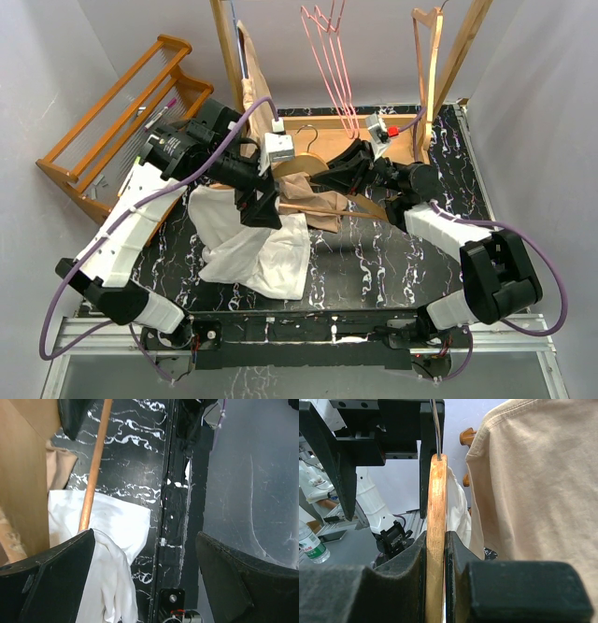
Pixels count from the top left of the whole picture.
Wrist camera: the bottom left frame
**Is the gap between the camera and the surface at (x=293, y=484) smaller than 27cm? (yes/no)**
no

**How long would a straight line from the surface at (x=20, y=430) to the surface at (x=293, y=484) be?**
75.8cm

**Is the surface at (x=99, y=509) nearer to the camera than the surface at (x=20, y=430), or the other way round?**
the surface at (x=20, y=430)

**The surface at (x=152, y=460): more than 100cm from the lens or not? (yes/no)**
no

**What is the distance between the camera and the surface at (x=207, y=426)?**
52.1cm

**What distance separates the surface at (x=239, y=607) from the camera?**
7.9cm

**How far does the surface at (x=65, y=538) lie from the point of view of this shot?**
39.6cm

